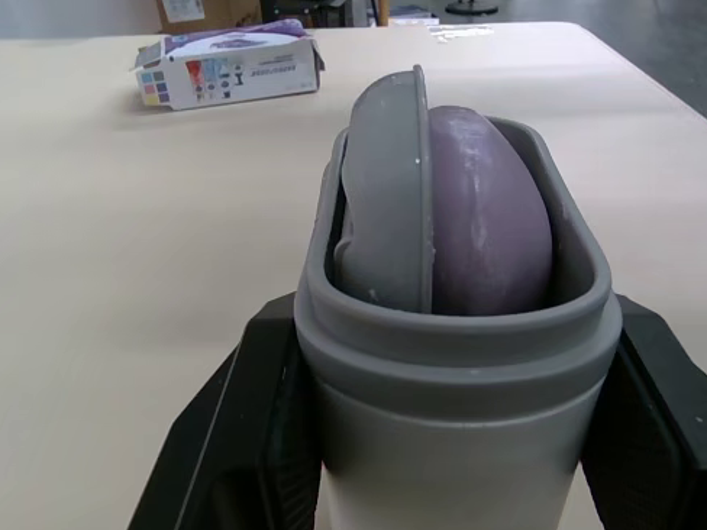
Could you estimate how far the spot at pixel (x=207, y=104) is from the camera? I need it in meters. Measured from the camera, the spot at pixel (x=207, y=104) is 0.388 m away.
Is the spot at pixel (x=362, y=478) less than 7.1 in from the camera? yes
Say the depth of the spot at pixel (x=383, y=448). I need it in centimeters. Along the camera's viewing axis, the spot at pixel (x=383, y=448) is 6.8 cm out.
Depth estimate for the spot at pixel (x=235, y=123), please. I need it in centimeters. The camera is separated from the spot at pixel (x=235, y=123) by 35.4 cm.
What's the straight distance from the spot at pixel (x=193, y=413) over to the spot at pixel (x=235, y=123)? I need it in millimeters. The vector from the spot at pixel (x=193, y=413) to the spot at pixel (x=235, y=123) has a length of 311 mm.
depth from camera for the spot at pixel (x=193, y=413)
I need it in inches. From where the picture was taken, the spot at pixel (x=193, y=413) is about 2.6 in away.
